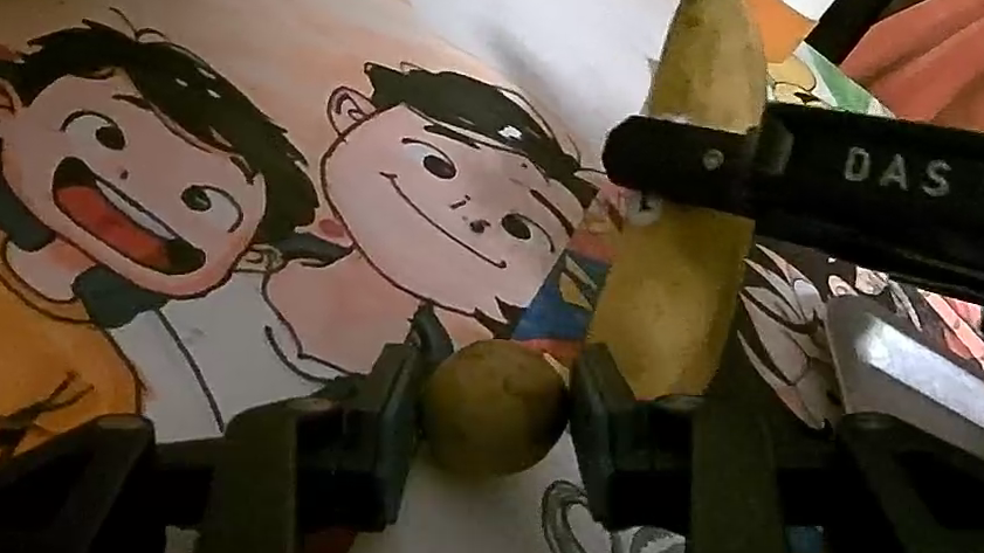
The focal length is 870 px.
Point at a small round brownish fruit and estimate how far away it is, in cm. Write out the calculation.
Position in the image: (494, 406)
Opposite edges: (494, 339), (494, 476)
Size in pixels = 476 − 339 = 137 px
Physical size ≈ 2.3 cm
Depth = focal length × physical size / size in pixels = 870 × 2.3 / 137 = 14.6 cm
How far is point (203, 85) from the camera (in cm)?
20.8
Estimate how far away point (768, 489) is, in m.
0.080
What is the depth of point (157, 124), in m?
0.188
